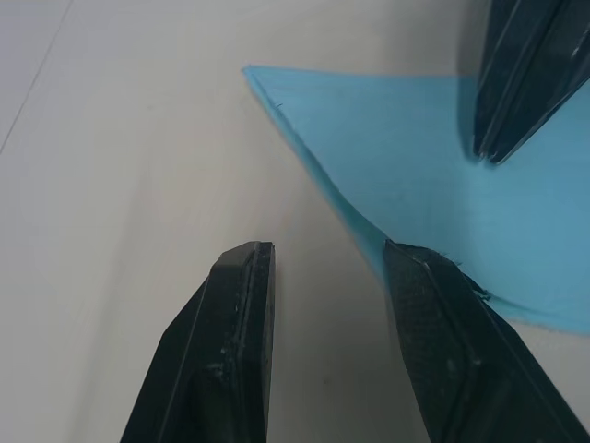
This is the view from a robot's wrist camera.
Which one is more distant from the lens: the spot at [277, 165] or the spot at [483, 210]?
spot at [277, 165]
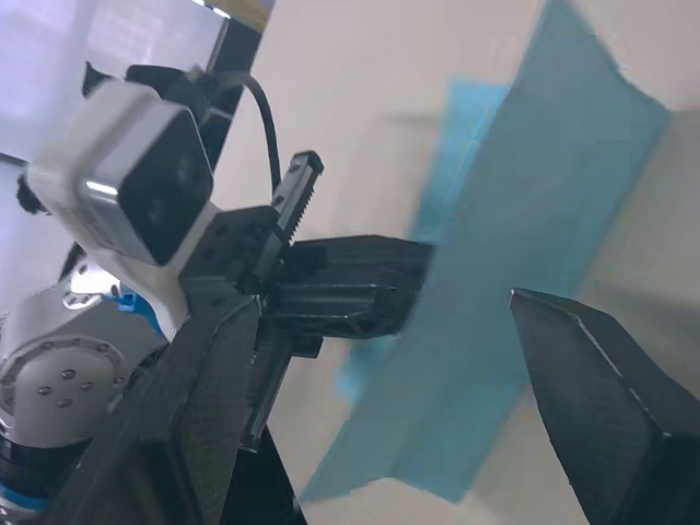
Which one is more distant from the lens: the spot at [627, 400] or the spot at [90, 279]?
spot at [90, 279]
